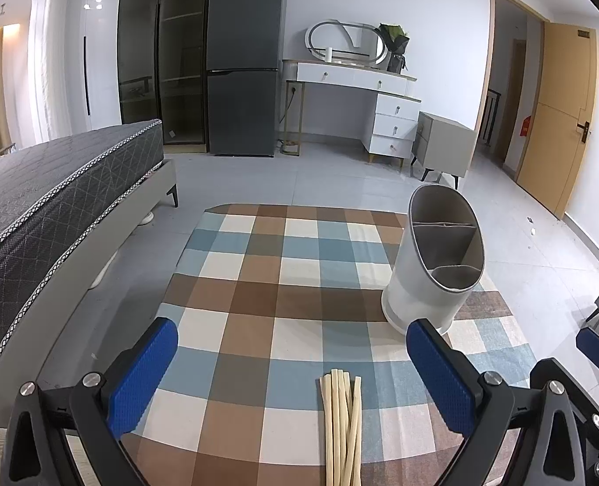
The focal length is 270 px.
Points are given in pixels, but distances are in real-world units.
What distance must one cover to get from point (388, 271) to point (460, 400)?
0.396 meters

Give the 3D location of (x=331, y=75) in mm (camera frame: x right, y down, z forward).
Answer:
(221, -1115, 1543)

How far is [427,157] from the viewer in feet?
5.515

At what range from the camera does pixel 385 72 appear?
1.543 m

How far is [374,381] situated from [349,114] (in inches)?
90.49

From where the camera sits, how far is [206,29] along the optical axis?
4.261ft

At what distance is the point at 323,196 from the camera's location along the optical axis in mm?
1448

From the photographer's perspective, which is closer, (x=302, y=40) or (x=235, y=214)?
(x=235, y=214)

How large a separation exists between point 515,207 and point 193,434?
249.8cm

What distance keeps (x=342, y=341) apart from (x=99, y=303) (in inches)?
32.24

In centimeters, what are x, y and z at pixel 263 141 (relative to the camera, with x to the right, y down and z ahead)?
(-24.7, -71.5, 180.7)

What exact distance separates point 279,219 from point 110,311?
0.637m

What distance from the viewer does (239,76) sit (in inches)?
59.10

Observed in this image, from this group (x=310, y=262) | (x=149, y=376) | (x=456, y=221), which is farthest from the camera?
(x=310, y=262)

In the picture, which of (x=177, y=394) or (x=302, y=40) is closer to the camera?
(x=177, y=394)

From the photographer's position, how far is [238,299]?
37.1 cm

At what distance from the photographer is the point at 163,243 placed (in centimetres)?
99.7

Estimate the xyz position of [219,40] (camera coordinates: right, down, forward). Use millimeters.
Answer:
(-501, -1311, 1333)

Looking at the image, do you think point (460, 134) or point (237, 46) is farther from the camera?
point (460, 134)

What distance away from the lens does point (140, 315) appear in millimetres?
706

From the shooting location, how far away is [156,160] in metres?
1.009

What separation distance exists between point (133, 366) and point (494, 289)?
554mm

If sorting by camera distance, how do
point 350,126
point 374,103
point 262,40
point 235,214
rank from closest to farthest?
point 235,214 → point 262,40 → point 374,103 → point 350,126
